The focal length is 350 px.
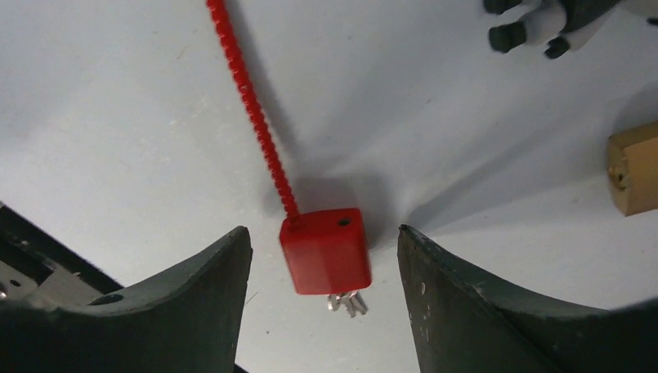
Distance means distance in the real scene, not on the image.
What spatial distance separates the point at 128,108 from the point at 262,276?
100 mm

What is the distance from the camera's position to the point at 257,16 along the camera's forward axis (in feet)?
0.345

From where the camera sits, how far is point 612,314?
0.042 meters

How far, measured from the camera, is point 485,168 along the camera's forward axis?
12.6 centimetres

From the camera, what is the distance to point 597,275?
0.150 m

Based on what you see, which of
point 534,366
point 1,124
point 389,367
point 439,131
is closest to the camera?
point 534,366

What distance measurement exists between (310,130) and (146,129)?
2.55 inches

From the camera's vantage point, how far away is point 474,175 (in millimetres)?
128

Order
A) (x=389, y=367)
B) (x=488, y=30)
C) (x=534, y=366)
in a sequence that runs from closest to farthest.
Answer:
(x=534, y=366), (x=488, y=30), (x=389, y=367)

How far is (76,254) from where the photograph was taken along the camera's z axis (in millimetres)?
193

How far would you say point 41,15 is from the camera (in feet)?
0.372

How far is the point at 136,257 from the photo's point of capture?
0.187m

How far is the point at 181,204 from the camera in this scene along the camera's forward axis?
0.158 metres

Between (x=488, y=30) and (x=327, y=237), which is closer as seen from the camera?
(x=488, y=30)

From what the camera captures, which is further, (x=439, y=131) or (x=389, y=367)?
(x=389, y=367)

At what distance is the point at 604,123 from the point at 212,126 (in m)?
0.132

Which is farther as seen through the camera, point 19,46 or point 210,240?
point 210,240

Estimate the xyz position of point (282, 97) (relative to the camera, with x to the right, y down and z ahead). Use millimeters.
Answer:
(-16, -30, 120)

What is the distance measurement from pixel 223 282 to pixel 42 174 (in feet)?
0.388

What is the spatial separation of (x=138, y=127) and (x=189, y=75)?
3.4 centimetres

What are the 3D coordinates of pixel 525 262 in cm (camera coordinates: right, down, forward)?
(8.5, 3.3, 15.1)

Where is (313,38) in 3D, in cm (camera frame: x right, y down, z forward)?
(-0.5, -4.5, 10.7)

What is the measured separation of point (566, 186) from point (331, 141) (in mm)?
86
